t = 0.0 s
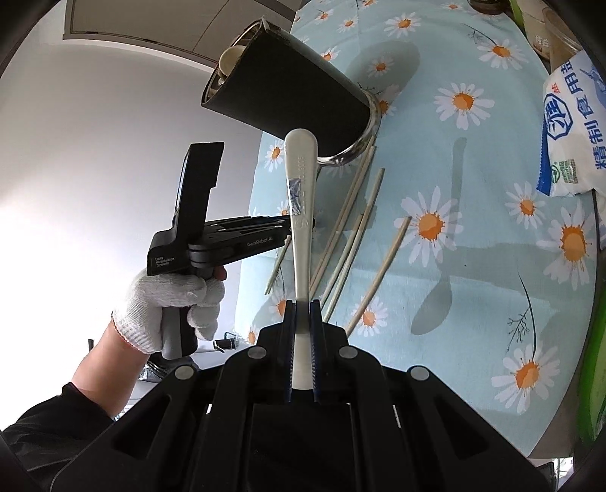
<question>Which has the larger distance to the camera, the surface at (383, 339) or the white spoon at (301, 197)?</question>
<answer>The surface at (383, 339)</answer>
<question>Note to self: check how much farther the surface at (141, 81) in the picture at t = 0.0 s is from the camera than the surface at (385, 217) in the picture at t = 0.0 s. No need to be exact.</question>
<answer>707 millimeters</answer>
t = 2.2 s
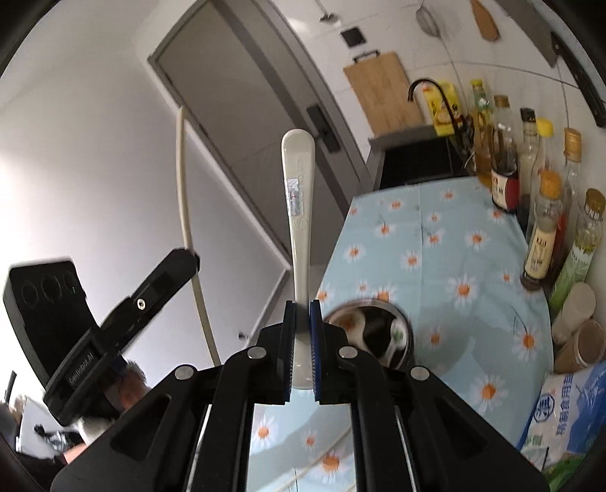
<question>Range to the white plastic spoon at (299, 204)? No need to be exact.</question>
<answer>106 millimeters</answer>
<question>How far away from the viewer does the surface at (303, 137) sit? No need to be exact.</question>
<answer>96 millimeters</answer>
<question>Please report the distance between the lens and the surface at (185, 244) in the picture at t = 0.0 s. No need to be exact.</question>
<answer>173 millimeters</answer>
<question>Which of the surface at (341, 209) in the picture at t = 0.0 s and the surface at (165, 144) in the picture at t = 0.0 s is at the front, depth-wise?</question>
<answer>The surface at (341, 209) in the picture at t = 0.0 s</answer>
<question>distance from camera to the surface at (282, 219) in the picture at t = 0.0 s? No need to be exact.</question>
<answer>253 millimeters</answer>
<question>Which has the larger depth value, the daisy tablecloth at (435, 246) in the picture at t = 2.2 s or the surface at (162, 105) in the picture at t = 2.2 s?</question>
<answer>The surface at (162, 105) in the picture at t = 2.2 s</answer>
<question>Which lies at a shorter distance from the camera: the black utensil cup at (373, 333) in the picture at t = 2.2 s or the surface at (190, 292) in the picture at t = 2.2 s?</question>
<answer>The black utensil cup at (373, 333) in the picture at t = 2.2 s</answer>
